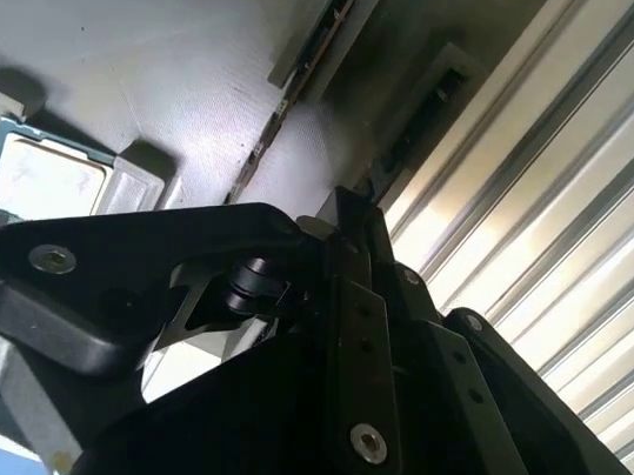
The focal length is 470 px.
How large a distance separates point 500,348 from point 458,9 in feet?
0.323

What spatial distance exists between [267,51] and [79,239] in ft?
0.295

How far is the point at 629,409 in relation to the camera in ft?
0.739

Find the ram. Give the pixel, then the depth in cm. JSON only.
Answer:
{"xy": [289, 84], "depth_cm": 14.4}

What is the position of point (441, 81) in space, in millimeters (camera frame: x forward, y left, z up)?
(144, -39, 49)

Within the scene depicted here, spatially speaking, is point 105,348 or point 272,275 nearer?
point 105,348

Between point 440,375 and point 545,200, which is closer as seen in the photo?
point 440,375

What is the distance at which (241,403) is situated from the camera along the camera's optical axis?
71 mm

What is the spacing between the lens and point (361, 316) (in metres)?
0.089

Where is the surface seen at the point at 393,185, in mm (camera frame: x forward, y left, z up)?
(172, -28, 19)

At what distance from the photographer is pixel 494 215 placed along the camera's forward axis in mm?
177

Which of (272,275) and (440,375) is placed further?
(272,275)

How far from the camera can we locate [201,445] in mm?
63

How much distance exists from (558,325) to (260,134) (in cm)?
15.2

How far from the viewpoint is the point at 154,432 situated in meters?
0.062

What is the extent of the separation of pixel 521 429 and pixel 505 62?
0.114 metres

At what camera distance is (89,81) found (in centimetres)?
15.1

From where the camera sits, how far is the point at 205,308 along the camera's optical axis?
0.343ft
